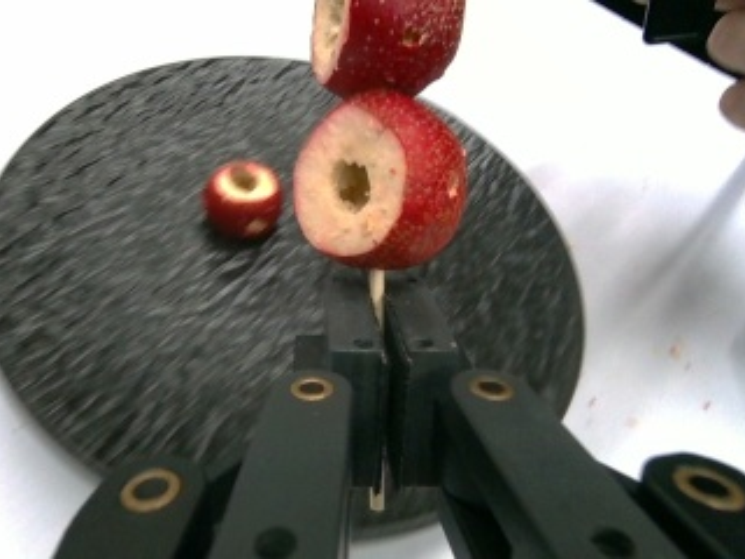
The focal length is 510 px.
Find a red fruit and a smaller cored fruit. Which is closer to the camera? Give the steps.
Red fruit: pixel (380, 189), depth ≈ 7.7 cm
Smaller cored fruit: pixel (243, 192), depth ≈ 17.7 cm
Compare the depths: 7.7 < 17.7
Answer: red fruit
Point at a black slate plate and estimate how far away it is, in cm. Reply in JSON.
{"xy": [147, 315], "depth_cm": 15.7}
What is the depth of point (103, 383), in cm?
13.6
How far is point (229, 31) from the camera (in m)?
0.291
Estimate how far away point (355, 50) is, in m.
0.083
